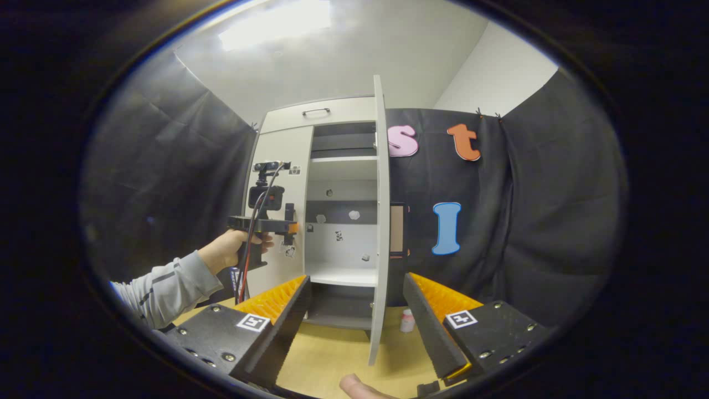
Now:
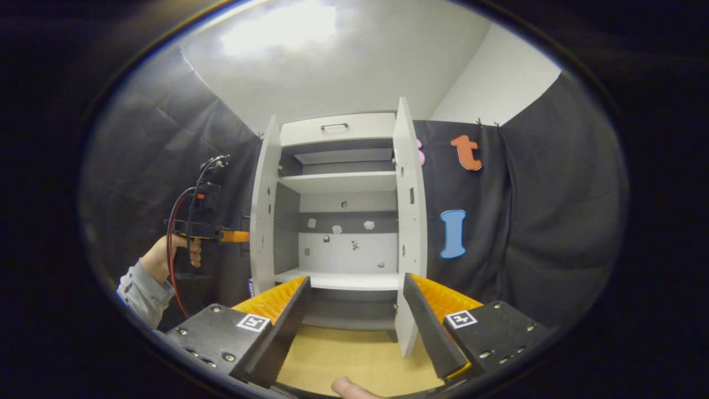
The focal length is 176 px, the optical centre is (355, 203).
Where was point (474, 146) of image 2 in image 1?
[472, 136]
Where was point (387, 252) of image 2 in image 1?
[372, 244]
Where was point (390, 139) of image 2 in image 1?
[373, 123]
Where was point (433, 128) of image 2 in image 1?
[428, 116]
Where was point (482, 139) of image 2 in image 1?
[482, 129]
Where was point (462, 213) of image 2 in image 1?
[457, 205]
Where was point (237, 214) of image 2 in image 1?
[227, 203]
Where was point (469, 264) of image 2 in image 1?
[465, 262]
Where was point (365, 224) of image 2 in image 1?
[350, 213]
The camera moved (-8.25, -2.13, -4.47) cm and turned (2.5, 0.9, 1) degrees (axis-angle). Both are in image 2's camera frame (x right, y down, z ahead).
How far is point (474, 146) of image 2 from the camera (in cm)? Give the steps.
Match in image 1: (472, 136)
Lens distortion: too large to triangulate
Depth by eye: about 91.2 cm
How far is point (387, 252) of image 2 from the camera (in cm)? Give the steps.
Match in image 1: (372, 244)
Lens distortion: too large to triangulate
Depth by eye: about 80.1 cm
